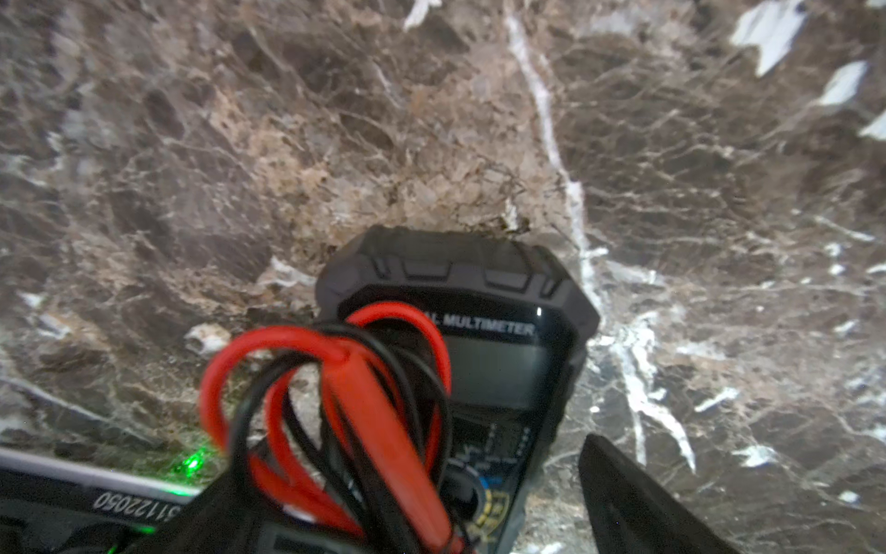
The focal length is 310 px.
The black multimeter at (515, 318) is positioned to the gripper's right.
